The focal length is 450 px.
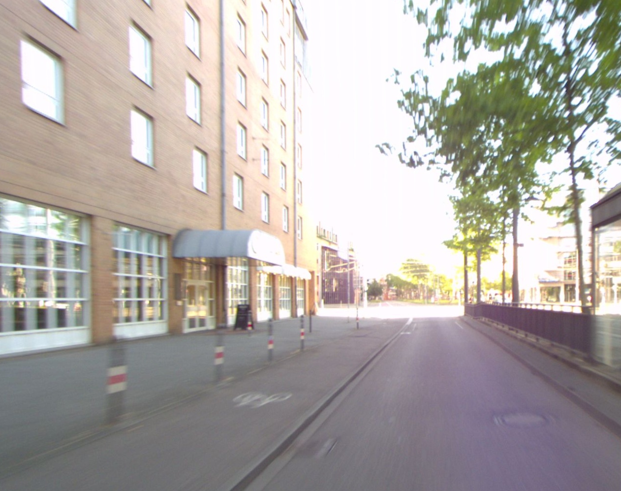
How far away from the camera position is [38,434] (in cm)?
620

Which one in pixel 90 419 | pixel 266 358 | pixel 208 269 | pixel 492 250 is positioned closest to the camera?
pixel 90 419

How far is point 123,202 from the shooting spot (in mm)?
16430

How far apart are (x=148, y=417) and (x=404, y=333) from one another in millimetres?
15887

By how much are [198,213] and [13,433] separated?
1507cm

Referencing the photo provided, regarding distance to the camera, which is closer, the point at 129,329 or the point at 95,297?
the point at 95,297

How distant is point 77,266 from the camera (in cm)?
1504

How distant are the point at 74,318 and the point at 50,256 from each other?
1901mm

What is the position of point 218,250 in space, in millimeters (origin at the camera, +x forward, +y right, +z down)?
(18331, -3093, 316)

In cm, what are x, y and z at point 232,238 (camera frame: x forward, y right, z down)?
(1862, -265, -14)

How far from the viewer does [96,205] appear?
603 inches

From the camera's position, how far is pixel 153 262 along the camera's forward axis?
59.3 feet

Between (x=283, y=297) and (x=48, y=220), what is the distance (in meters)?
18.6

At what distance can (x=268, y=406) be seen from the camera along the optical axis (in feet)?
23.2

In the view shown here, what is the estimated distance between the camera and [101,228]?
608 inches

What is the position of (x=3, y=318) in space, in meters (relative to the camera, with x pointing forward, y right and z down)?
(12.47, -6.68, 1.82)

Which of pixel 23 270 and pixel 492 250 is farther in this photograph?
pixel 492 250

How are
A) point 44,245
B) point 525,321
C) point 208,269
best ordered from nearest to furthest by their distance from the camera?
point 525,321
point 44,245
point 208,269

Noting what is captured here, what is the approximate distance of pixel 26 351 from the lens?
42.5 feet

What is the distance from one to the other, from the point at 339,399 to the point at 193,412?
222 cm

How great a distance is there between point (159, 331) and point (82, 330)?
3.64 metres

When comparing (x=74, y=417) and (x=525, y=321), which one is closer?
(x=74, y=417)

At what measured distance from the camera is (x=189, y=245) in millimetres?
18700
